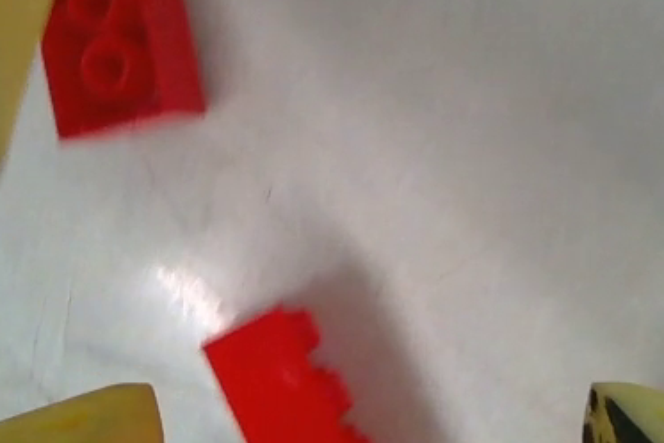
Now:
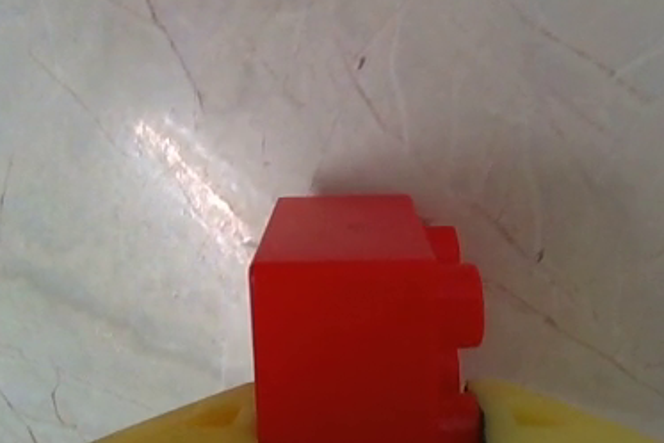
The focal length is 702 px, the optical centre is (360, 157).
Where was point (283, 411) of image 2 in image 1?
moved
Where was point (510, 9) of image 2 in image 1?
[341, 156]
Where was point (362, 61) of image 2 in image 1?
[269, 192]
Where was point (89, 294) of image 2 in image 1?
[126, 353]
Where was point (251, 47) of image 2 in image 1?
[208, 192]
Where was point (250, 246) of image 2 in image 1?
[218, 308]
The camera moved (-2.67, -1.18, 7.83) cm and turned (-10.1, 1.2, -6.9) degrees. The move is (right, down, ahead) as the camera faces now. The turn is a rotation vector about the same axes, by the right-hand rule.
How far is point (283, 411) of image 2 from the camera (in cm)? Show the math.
Same point in image 1: it moved, so can't triangulate
Estimated depth ≈ 7.3 cm
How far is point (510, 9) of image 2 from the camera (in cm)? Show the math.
Same point in image 1: (341, 156)
Lens distortion: small
Corrected for the turn = (341, 156) rotated by (10.1, -1.2, 6.9) degrees = (334, 28)
Parallax in x = 334 - 510 = -176 px
Pixels from centre = 334 - 360 = -26 px
Depth = (focal length * move right - pixels from centre * move ahead) / parallax = (702 * (-2.67) - (-26) * 7.83) / (-176) = (-1874.34 - (-203.58)) / (-176) = -1670.76 / (-176) = 9.5 cm
